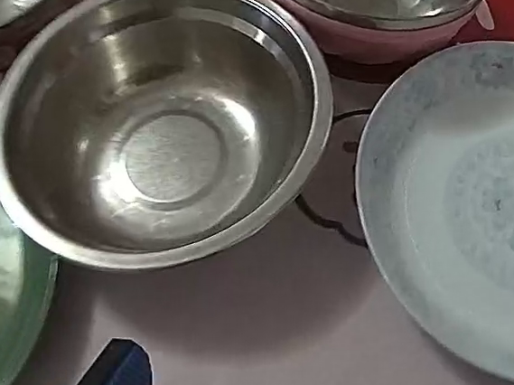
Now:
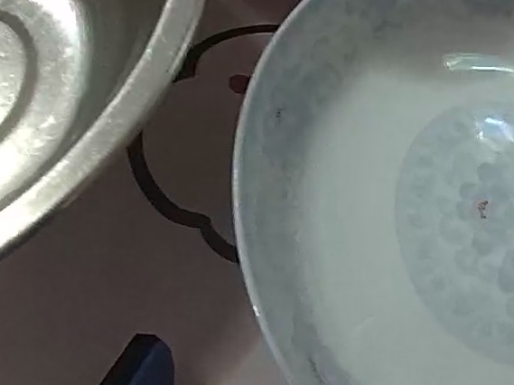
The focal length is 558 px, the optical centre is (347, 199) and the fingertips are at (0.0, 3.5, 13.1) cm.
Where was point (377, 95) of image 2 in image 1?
[429, 144]
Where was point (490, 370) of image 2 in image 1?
[506, 294]
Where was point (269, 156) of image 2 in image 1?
[373, 185]
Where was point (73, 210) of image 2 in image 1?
[268, 227]
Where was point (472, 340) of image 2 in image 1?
[495, 277]
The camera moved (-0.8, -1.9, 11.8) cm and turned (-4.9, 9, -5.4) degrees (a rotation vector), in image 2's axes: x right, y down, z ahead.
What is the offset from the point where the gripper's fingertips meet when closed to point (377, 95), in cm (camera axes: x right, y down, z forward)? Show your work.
In image 1: (429, 144)
Lens distortion: small
With the camera's turn undone = (429, 144) rotated by (4.9, -9, 5.4) degrees = (348, 100)
Disparity in x = 348 - 377 = -29 px
Pixels from centre = 348 - 347 = 1 px
Depth = (focal length * move right - pixels from centre * move ahead) / disparity = (558 * (-0.8) - 1 * 11.8) / (-29) = (-446.4 - 11.8) / (-29) = -458.2 / (-29) = 15.8 cm
Right of the camera = (x - centre x) * depth / focal length = (377 - 347) * 15.8 / 558 = 0.8 cm
Down from the camera = (y - centre y) * depth / focal length = (95 - 199) * 15.8 / 558 = -2.9 cm
Offset = (right, down, depth) - fingertips = (0.8, -2.9, 15.8) - (0.0, 3.5, 13.1) = (0.8, -6.4, 2.7) cm
Between the fingers? no
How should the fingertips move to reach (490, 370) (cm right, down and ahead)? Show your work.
In image 1: (506, 294)
Lens distortion: large, but it has little effect on this depth
With the camera's turn undone = (506, 294) rotated by (4.9, -9, 5.4) degrees = (406, 253)
Disparity in y = 253 - 370 = -117 px
Pixels from centre = 253 - 199 = 54 px
Depth = (focal length * move down - pixels from centre * move ahead) / disparity = (558 * (-1.9) - 54 * 11.8) / (-117) = (-1060.2 - 637.2) / (-117) = -1697.4 / (-117) = 14.5 cm
Right of the camera ≈ 3.9 cm
Down from the camera ≈ 4.7 cm
Offset = (right, down, depth) - fingertips = (3.9, 4.7, 14.5) - (0.0, 3.5, 13.1) = (3.9, 1.2, 1.4) cm
Between the fingers? maybe
